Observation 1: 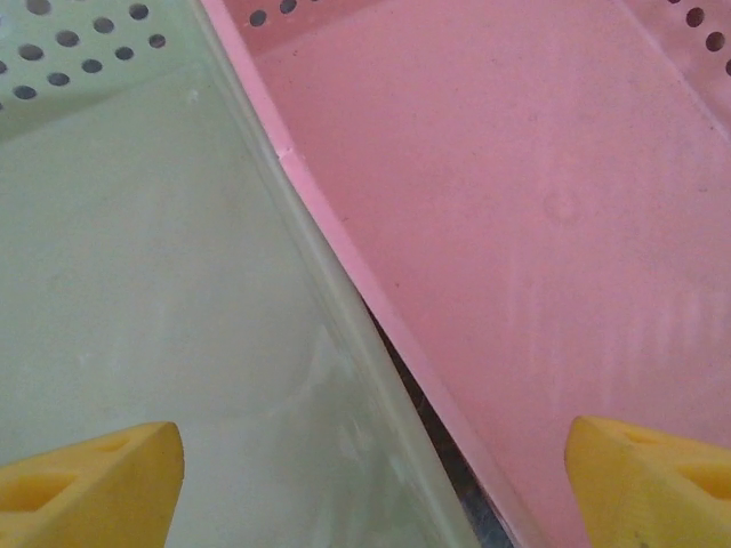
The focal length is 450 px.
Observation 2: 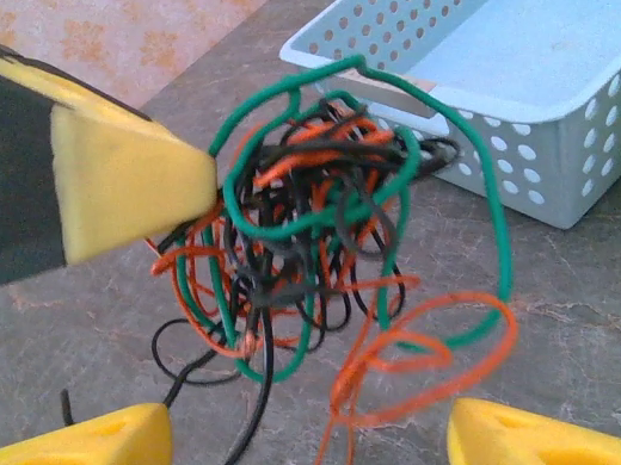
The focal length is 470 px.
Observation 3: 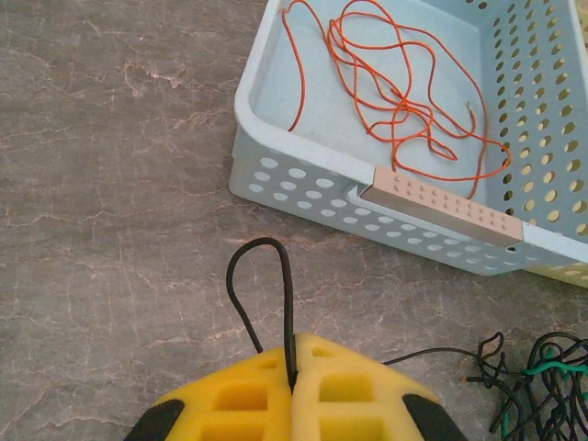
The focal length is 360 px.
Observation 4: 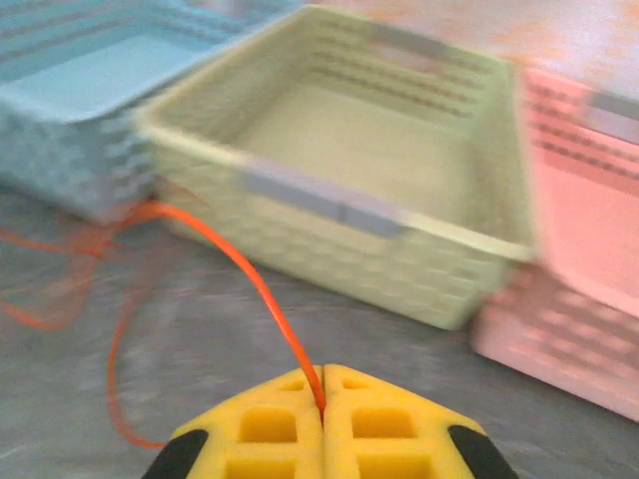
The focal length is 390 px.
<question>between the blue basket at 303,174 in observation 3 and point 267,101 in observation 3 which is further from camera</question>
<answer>Point 267,101 in observation 3 is deeper.</answer>
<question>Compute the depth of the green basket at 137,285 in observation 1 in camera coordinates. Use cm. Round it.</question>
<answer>That's 19 cm.</answer>
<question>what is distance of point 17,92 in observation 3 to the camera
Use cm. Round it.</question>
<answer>21 cm from the camera.</answer>
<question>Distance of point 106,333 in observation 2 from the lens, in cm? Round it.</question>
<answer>Maybe 34 cm.</answer>
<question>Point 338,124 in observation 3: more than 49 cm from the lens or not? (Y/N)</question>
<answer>N</answer>
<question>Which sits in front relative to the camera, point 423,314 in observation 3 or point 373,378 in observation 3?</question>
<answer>Should be point 373,378 in observation 3.</answer>
